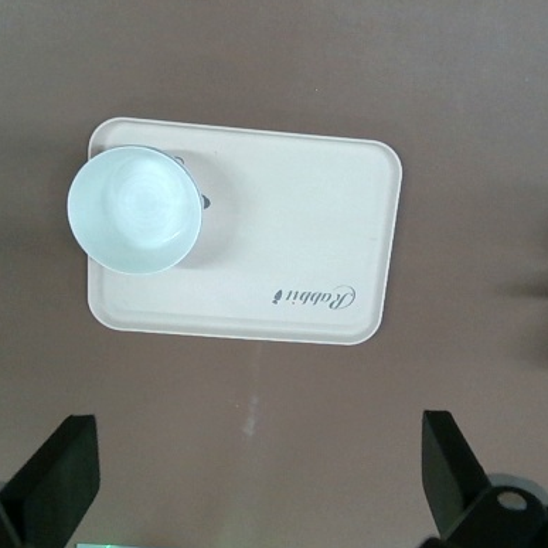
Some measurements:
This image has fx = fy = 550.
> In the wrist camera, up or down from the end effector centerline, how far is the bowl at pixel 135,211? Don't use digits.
Three centimetres up.
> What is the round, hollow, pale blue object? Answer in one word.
Bowl
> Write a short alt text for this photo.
A pale blue bowl rests on one end of a white rectangular tray on a brown surface, with two black gripper fingers at the bottom of the view.
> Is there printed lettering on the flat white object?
Yes, there is.
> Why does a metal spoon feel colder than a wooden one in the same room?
Metal conducts heat away from your hand faster than wood does.
